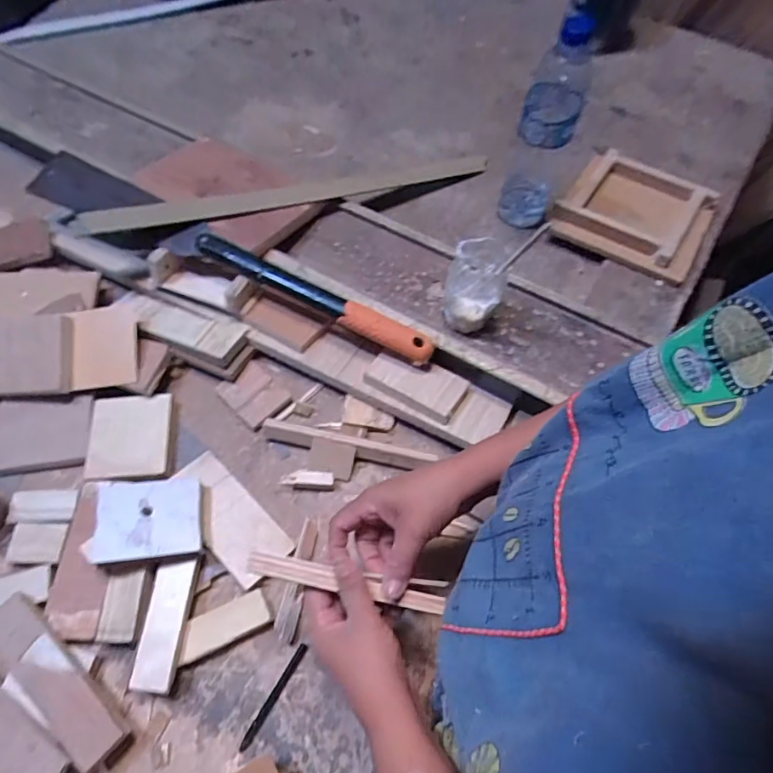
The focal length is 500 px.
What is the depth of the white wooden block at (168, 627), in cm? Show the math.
Edges: (179, 561), (148, 694)
Real size across the line of sight: about 13.2 cm
Size in the image = sqrt((179 - 148)^2 + (694 - 561)^2) = 137 px
Depth = focal length * real size / size in the image = 500 * 13.2 / 137 = 48.2 cm
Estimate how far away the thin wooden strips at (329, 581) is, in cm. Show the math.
Edges: (249, 561), (444, 604)
Real size across the line of sight: about 16.1 cm
Size in the image = sqrt((444 - 249)^2 + (604 - 561)^2) = 200 px
Depth = focal length * real size / size in the image = 500 * 16.1 / 200 = 40.3 cm
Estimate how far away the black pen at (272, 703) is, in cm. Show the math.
Edges: (305, 644), (238, 754)
Real size across the line of sight: about 12.3 cm
Size in the image = sqrt((305 - 238)^2 + (754 - 644)^2) = 129 px
Depth = focal length * real size / size in the image = 500 * 12.3 / 129 = 47.7 cm
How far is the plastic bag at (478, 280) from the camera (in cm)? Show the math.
Edges: (488, 237), (461, 334)
Real size across the line of sight: about 11.5 cm
Size in the image = sqrt((488 - 461)^2 + (334 - 237)^2) = 101 px
Depth = focal length * real size / size in the image = 500 * 11.5 / 101 = 56.9 cm
